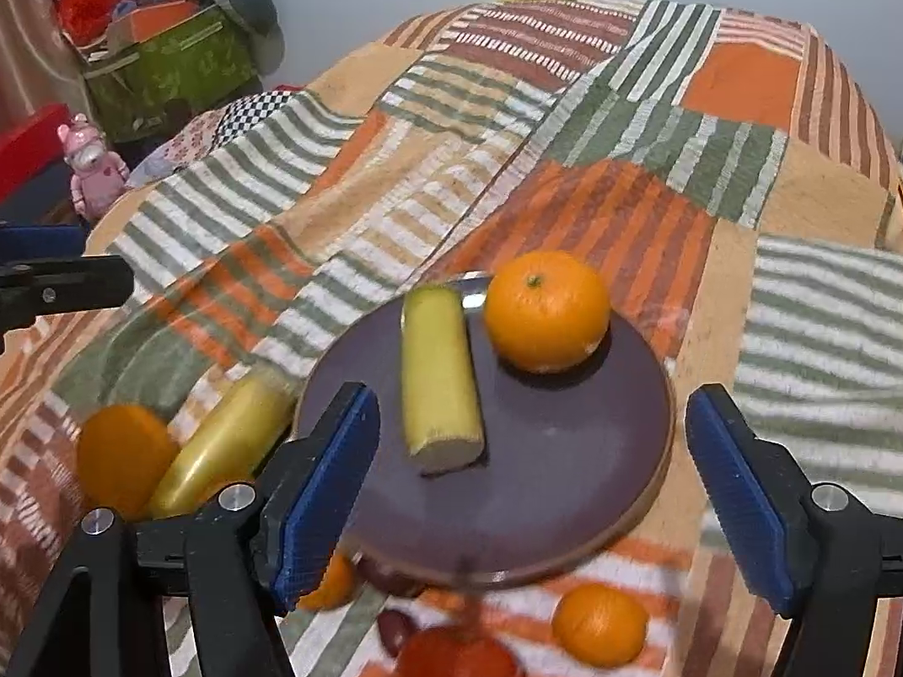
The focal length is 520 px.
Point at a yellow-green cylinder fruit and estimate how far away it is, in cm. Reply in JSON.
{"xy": [440, 380], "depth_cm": 24.2}
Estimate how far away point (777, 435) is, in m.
0.24
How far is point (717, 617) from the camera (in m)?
0.17
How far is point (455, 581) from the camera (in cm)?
17.8
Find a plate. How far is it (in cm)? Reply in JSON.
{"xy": [588, 507], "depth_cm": 20.9}
